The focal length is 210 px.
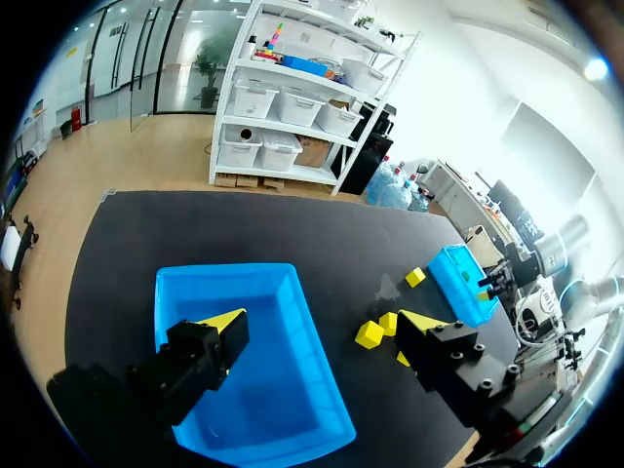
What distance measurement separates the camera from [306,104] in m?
1.172

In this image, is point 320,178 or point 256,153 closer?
point 256,153

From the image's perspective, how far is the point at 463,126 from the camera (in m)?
2.257

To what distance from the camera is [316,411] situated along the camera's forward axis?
19.0 cm

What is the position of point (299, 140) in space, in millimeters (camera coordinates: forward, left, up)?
(1539, 177, 795)

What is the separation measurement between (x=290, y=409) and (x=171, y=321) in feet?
0.602

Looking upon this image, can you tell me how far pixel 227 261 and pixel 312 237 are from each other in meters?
0.169

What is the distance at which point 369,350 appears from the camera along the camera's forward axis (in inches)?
11.21

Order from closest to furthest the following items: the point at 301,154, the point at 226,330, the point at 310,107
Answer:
1. the point at 226,330
2. the point at 310,107
3. the point at 301,154

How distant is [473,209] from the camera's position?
94.52 inches

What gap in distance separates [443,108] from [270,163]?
8.096 feet

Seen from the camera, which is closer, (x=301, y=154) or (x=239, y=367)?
(x=239, y=367)

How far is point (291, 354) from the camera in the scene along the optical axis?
239mm

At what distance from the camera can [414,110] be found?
2046mm

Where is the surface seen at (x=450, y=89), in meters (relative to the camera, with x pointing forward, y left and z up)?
(1.815, -1.763, 2.032)

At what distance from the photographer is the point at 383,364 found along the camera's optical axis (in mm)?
275

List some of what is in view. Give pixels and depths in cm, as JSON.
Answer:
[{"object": "yellow cubes", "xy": [370, 335], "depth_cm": 27.2}]

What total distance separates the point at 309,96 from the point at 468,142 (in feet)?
9.328
